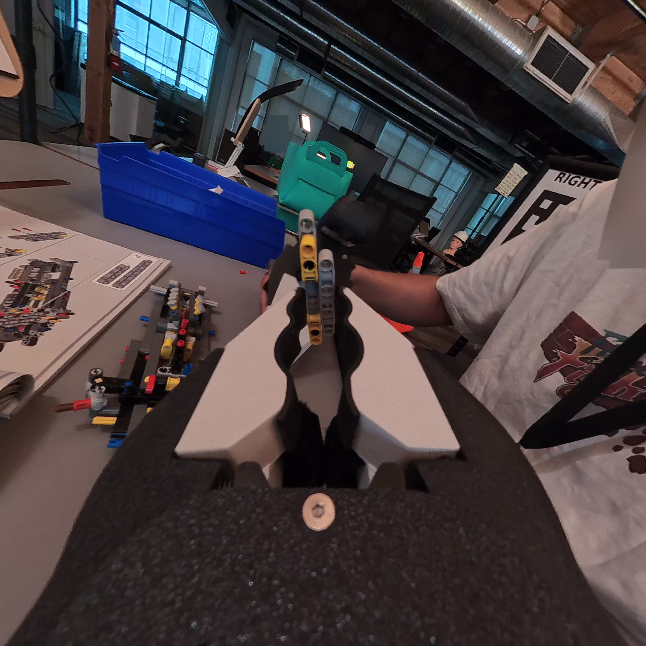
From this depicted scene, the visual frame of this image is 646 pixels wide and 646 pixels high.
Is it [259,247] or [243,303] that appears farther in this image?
[259,247]

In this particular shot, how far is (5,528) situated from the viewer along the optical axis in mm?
128

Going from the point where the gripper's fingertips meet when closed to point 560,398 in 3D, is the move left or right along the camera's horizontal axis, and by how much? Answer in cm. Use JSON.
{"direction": "right", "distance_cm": 23.5}

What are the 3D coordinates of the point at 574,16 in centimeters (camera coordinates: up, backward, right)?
(336.3, -297.2, 275.8)

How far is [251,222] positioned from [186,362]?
0.999 feet

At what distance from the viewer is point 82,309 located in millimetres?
251

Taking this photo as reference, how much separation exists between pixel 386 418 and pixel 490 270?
41.4 centimetres

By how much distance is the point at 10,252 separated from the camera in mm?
275

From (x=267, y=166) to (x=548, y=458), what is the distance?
4.166 m

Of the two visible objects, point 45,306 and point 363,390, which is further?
point 45,306

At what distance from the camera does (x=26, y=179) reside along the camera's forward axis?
42.7 centimetres

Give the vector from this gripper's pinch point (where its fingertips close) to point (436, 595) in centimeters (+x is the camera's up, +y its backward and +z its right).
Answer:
(-5.5, 11.2, 1.7)

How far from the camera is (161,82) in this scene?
496.2cm

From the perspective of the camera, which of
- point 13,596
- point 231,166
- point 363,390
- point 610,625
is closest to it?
point 610,625

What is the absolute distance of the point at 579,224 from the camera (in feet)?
1.006

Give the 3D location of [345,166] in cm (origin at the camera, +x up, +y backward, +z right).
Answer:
(71.6, -124.2, 10.3)

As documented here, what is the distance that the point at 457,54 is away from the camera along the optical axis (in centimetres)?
387.5

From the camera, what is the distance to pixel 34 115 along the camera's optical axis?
1.831 ft

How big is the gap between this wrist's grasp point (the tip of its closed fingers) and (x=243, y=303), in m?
0.263

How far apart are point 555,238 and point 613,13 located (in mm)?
4630

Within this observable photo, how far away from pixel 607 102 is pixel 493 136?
2.243 metres

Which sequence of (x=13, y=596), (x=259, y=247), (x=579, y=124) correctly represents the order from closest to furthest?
(x=13, y=596)
(x=259, y=247)
(x=579, y=124)

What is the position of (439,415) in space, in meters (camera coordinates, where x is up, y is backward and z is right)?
(-0.025, -0.072, 0.031)

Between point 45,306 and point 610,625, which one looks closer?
point 610,625

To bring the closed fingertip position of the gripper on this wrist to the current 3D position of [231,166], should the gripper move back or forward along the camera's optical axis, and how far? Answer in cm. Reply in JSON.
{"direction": "forward", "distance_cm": 133.4}

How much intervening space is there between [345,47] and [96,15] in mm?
3692

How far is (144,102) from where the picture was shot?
4.102 m
